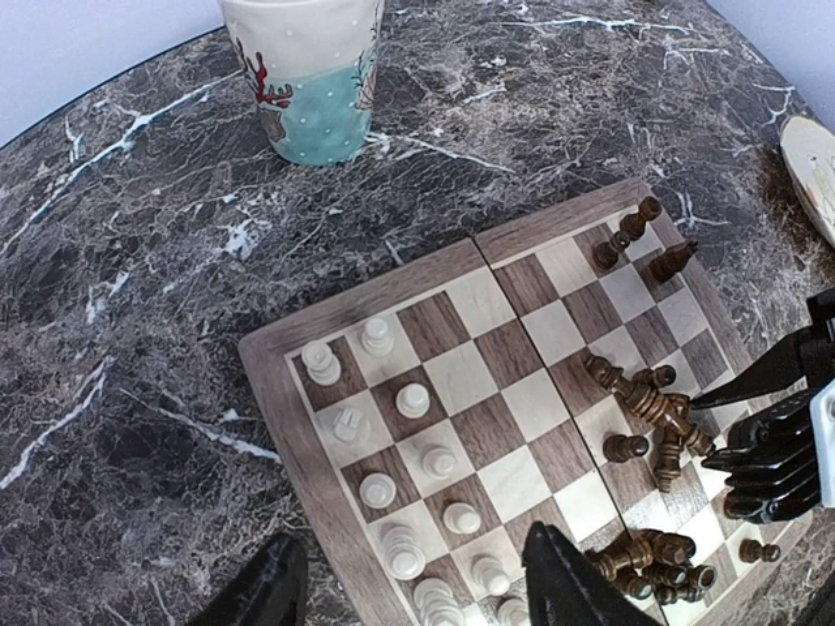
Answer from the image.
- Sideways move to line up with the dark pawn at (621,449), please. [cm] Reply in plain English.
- Close to 10.7 cm to the right.
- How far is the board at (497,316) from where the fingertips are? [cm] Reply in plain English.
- roughly 16.1 cm
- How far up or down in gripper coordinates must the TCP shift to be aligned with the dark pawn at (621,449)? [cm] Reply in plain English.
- It's 6.0 cm down in the gripper's frame.
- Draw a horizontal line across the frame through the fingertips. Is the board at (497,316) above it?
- Yes.
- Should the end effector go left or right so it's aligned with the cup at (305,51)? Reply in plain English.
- Looks like left.
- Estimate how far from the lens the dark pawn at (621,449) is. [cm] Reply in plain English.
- Roughly 20.5 cm.
